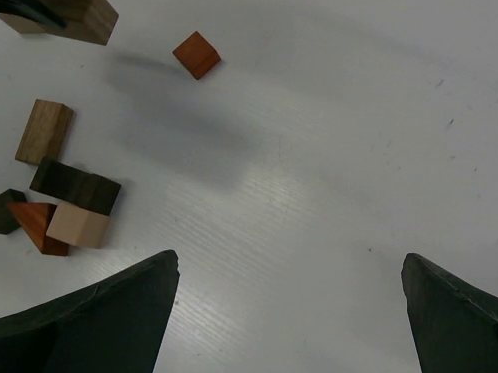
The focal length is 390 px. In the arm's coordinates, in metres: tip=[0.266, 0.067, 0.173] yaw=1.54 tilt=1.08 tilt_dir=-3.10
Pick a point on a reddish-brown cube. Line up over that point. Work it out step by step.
Reddish-brown cube: pixel (198, 56)
Where the gripper would land: (325, 277)
Offset right in the image ~ -0.109 m
Offset up in the image ~ 0.192 m
Image right, in the arm's axes = (cos(yaw), sin(yaw)) = (cos(1.54), sin(1.54)) = (0.031, 1.000)
Image up, in the arm's axes = (-sin(yaw), cos(yaw)) = (-1.000, 0.031)
Move = offset right * image right + offset up * image up = -0.109 * (0.031, 1.000) + 0.192 * (-1.000, 0.031) = (-0.195, -0.103) m
New position = tip + move = (0.266, 0.067) + (-0.195, -0.103) = (0.071, -0.036) m
Length of the move = sqrt((-0.195)**2 + (-0.103)**2) = 0.221 m
Lined up before moving (within 0.02 m)? 0.221 >= 0.02, so no
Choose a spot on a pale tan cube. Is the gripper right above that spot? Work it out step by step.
Pale tan cube: pixel (76, 226)
Where the gripper would land: (325, 277)
Offset right in the image ~ -0.196 m
Offset up in the image ~ 0.039 m
Image right, in the arm's axes = (cos(yaw), sin(yaw)) = (cos(1.54), sin(1.54)) = (0.031, 1.000)
Image up, in the arm's axes = (-sin(yaw), cos(yaw)) = (-1.000, 0.031)
Move = offset right * image right + offset up * image up = -0.196 * (0.031, 1.000) + 0.039 * (-1.000, 0.031) = (-0.045, -0.195) m
New position = tip + move = (0.266, 0.067) + (-0.045, -0.195) = (0.221, -0.128) m
Length of the move = sqrt((-0.045)**2 + (-0.195)**2) = 0.200 m
Lined up (within 0.02 m)? 0.200 >= 0.02, so no
